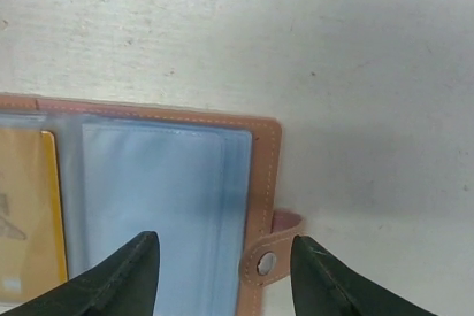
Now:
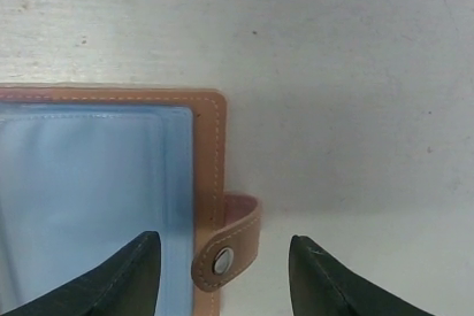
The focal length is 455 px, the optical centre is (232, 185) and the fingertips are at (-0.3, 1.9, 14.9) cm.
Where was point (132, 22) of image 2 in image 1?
[212, 59]
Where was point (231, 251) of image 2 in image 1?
[275, 256]
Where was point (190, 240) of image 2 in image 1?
[239, 244]
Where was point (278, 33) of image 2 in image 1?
[333, 76]
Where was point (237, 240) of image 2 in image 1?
[280, 247]
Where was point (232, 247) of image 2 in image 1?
[276, 253]
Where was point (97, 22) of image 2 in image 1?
[184, 57]
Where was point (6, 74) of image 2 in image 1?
[107, 93]
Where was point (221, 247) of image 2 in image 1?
[265, 251]
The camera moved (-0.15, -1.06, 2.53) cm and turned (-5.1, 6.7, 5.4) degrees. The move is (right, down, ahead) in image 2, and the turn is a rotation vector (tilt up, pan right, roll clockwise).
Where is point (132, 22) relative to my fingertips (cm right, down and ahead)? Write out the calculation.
Match in image 1: (212, 59)
Lens distortion: small, but there's too little parallax to triangulate reliably
Depth by eye ≈ 14.3 cm
Right of the camera = (x - centre x) · depth / focal length = (132 - 232) · 14.3 / 455 = -3.1 cm
Down from the camera = (y - centre y) · depth / focal length = (22 - 185) · 14.3 / 455 = -5.1 cm
From the fingertips = (right, down, depth) - fingertips = (-3.1, -5.1, 14.3) - (-0.3, 1.9, 14.9) = (-2.8, -7.0, -0.6) cm
If I closed now, would that point be between the fingertips? no
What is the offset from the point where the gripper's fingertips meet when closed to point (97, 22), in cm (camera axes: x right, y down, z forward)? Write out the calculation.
Match in image 1: (184, 57)
Lens distortion: small, but there's too little parallax to triangulate reliably
Depth by eye ≈ 14.2 cm
Right of the camera = (x - centre x) · depth / focal length = (97 - 232) · 14.2 / 455 = -4.2 cm
Down from the camera = (y - centre y) · depth / focal length = (22 - 185) · 14.2 / 455 = -5.1 cm
From the fingertips = (right, down, depth) - fingertips = (-4.2, -5.1, 14.2) - (-0.3, 1.9, 14.9) = (-3.9, -7.0, -0.7) cm
If I closed now, would that point be between the fingertips? no
